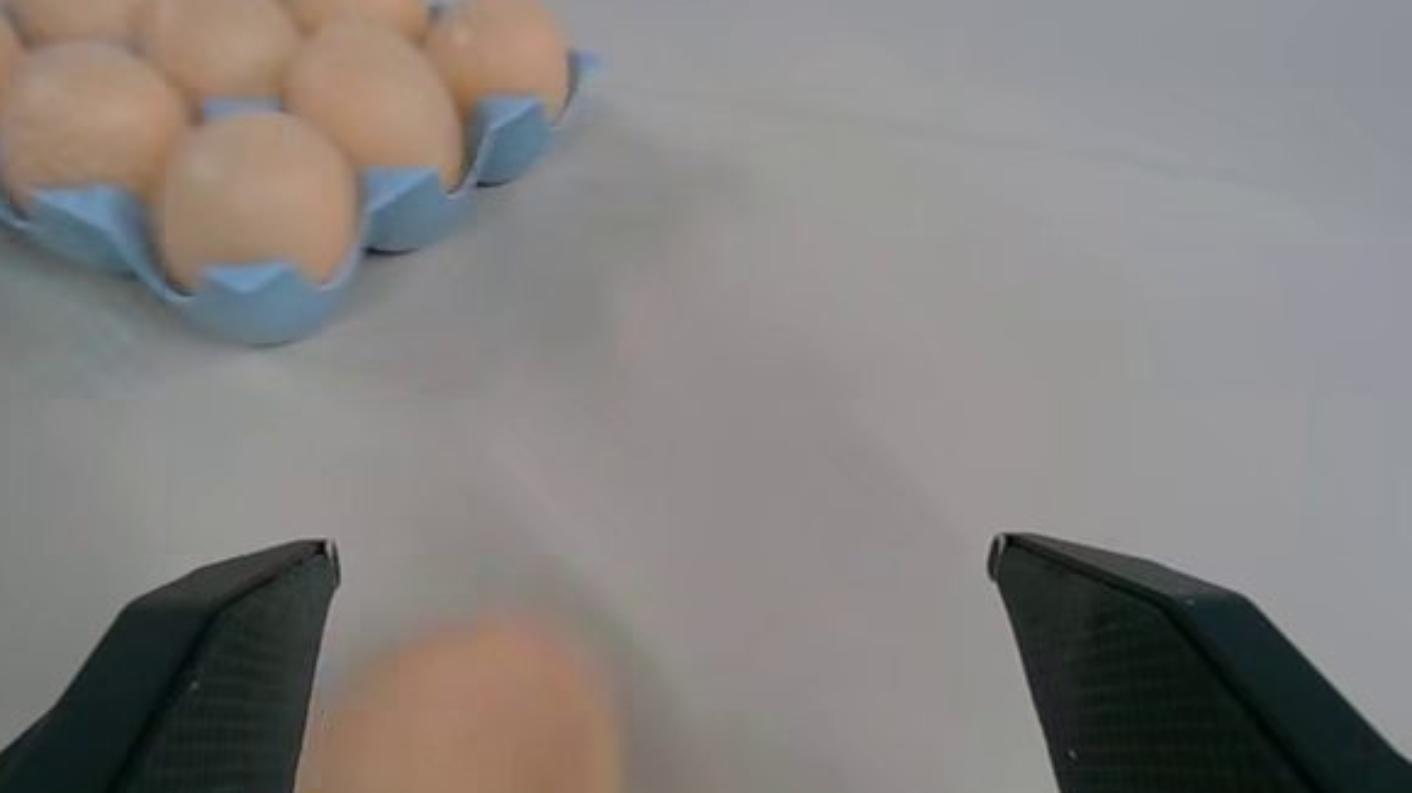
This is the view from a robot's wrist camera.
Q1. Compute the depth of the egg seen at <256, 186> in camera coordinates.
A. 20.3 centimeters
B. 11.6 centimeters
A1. A

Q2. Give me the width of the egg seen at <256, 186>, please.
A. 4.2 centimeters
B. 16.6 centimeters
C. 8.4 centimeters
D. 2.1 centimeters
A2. A

